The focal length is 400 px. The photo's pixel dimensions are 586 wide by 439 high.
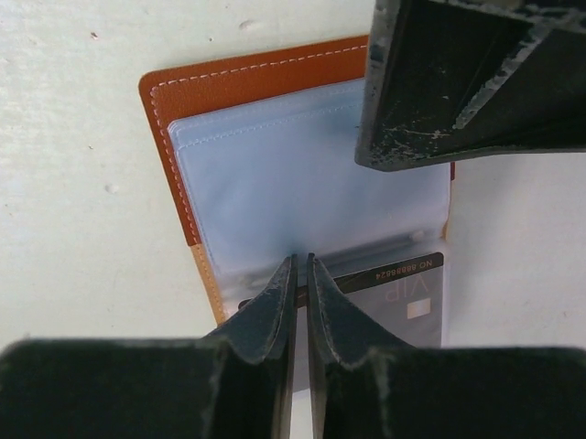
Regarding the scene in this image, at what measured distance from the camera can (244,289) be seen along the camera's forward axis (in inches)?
6.06

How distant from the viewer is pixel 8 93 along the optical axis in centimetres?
11.2

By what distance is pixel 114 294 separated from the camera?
150 millimetres

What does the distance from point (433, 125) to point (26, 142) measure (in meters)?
0.12

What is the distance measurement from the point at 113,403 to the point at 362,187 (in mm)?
123

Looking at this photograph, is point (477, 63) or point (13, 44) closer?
point (477, 63)

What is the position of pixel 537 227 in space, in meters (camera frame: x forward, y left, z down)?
(0.185, -0.118, 0.004)

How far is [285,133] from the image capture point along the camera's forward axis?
129mm

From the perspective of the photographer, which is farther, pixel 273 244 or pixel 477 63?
pixel 273 244

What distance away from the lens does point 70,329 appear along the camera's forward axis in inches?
6.02

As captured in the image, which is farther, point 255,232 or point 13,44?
point 255,232

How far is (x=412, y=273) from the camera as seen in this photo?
0.16 metres

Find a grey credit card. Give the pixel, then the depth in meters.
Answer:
(400, 301), 0.164 meters

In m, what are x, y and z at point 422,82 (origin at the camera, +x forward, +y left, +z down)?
(0.084, -0.028, -0.029)

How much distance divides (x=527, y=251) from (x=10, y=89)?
21.7 centimetres

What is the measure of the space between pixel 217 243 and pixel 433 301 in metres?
0.10

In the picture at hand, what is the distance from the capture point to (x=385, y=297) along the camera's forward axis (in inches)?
6.35

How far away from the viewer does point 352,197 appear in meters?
0.14
